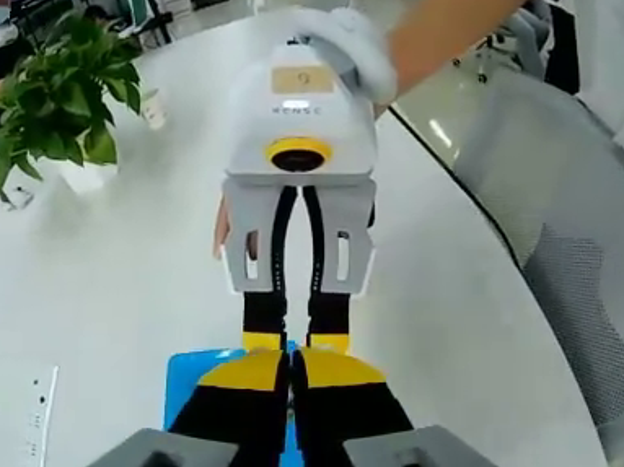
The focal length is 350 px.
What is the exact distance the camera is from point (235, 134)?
130 mm

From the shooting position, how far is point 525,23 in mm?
1570

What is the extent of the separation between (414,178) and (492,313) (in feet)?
0.721

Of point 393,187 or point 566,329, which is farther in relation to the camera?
point 393,187

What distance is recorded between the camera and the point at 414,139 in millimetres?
513

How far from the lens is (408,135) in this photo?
521mm

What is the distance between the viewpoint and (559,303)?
11.81 inches

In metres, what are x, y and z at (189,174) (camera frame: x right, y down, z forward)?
(-0.211, -0.099, 0.563)

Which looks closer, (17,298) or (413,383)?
(413,383)

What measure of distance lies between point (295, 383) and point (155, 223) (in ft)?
1.494

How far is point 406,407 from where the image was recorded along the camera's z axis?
267 millimetres

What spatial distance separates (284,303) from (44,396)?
386 millimetres

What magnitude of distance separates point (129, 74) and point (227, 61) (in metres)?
0.560

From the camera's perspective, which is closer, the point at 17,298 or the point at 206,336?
the point at 206,336

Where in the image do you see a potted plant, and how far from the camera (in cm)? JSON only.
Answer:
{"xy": [52, 106], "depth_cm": 39.2}

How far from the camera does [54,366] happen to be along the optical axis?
334mm

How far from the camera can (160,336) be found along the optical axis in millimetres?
356

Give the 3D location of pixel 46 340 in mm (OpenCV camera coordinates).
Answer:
(-368, 167, 364)
